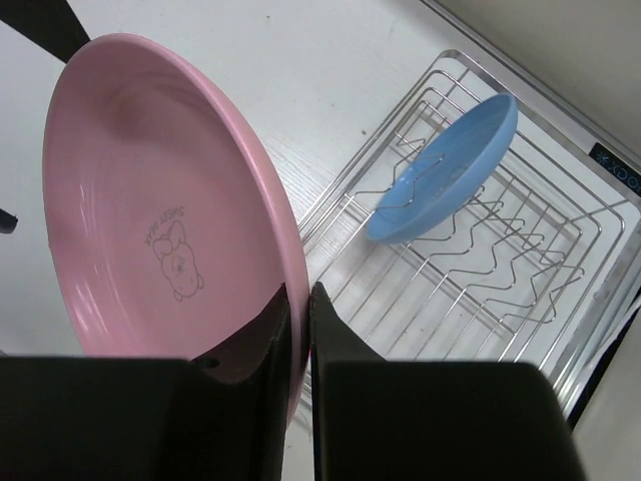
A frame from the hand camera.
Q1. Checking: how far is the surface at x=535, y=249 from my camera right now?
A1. The photo places the surface at x=535, y=249 at a depth of 0.523 m.

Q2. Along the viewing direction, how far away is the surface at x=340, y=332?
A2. The camera's distance to the surface at x=340, y=332 comes out to 0.095 m.

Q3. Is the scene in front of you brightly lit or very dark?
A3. Fairly bright, with soft light

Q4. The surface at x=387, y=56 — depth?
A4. In this image, the depth of the surface at x=387, y=56 is roughly 0.541 m.

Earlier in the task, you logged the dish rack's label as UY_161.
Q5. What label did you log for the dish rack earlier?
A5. I logged the dish rack's label as UY_161.

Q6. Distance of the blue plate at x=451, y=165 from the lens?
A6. From the lens, the blue plate at x=451, y=165 is about 0.409 m away.

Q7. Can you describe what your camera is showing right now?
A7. A black gripper holds a pink plate with a small cartoon animal on it, near a metal wire dish rack with a blue plate standing in it on a pale surface.

